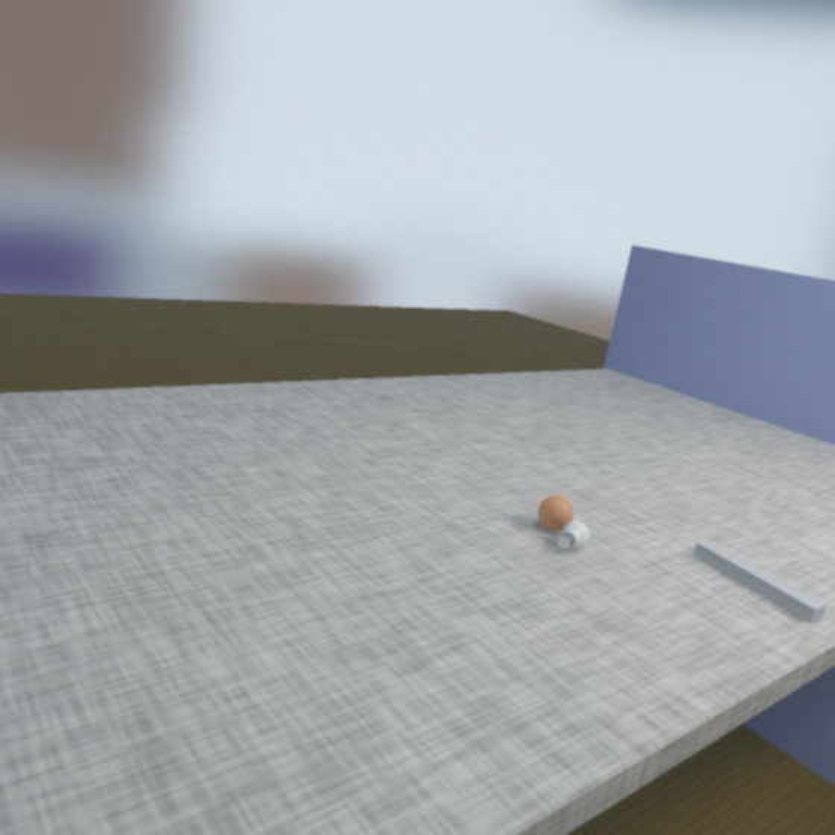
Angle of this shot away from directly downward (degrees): 73 degrees
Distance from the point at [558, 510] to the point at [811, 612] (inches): 9.6 in
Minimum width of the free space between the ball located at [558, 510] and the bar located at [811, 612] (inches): 5.1 in
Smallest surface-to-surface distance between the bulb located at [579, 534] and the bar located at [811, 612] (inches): 4.7 in
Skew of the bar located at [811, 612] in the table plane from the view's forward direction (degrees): 33 degrees
